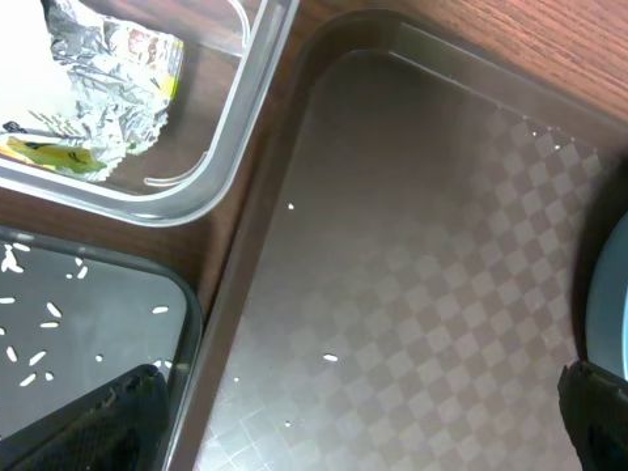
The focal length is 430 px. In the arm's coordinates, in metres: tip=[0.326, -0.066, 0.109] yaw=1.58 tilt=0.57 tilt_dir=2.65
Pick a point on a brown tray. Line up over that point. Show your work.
Brown tray: pixel (407, 270)
Where the gripper would land: (287, 314)
Error right in the image ~ 0.062 m
Error up in the image ~ 0.021 m
Image right, in the arm's axes = (cos(yaw), sin(yaw)) = (cos(1.58), sin(1.58)) = (-0.009, 1.000)
Image up, in the arm's axes = (-sin(yaw), cos(yaw)) = (-1.000, -0.009)
Move = error right * image right + error up * image up = 0.062 * (-0.009, 1.000) + 0.021 * (-1.000, -0.009) = (-0.022, 0.062) m
New position = tip + move = (0.326, -0.066) + (-0.022, 0.062) = (0.304, -0.004) m
Length of the move = sqrt((-0.022)**2 + 0.062**2) = 0.066 m
Lined up before moving (within 0.02 m)? 0.066 >= 0.02, so no
